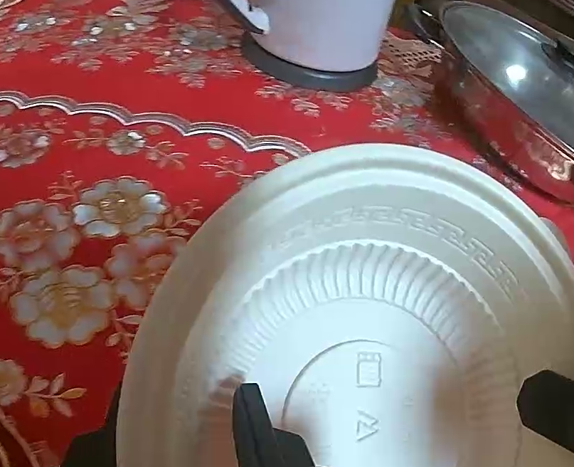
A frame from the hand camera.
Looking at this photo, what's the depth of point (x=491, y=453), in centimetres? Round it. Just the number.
13
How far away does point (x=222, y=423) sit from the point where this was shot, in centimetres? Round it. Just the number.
11
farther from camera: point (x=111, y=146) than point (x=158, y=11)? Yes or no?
No.
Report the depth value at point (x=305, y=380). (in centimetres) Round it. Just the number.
13
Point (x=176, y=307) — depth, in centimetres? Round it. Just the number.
9
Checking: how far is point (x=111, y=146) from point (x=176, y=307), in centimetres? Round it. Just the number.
26
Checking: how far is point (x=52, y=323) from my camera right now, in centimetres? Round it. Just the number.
22
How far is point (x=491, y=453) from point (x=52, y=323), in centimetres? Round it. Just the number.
23
